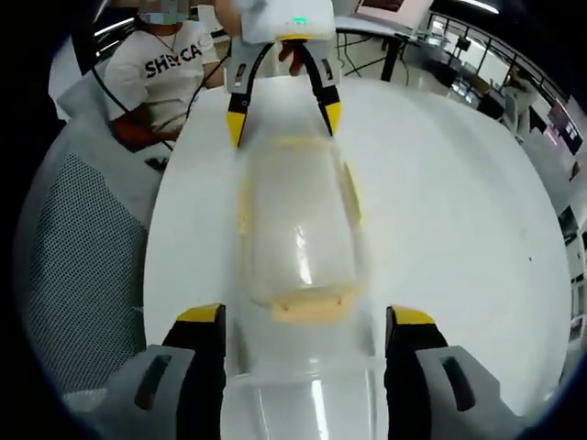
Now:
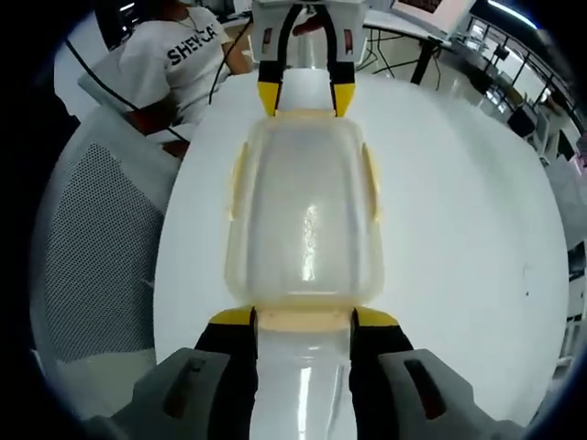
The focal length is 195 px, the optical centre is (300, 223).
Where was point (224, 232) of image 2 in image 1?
[215, 239]
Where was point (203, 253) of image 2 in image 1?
[193, 265]
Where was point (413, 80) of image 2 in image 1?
[383, 77]
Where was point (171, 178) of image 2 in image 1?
[152, 192]
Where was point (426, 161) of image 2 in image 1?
[410, 150]
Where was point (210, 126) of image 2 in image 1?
[191, 136]
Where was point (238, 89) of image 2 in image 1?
[216, 101]
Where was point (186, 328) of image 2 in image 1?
hidden
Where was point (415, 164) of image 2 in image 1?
[401, 153]
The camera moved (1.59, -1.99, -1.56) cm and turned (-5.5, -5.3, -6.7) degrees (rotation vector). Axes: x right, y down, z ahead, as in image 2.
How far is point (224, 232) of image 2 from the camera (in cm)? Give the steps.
In image 1: (215, 239)
Lens distortion: too large to triangulate
Depth ≈ 19.7 cm
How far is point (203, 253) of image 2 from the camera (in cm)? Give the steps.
In image 1: (193, 265)
Lens distortion: too large to triangulate
Depth ≈ 19.0 cm
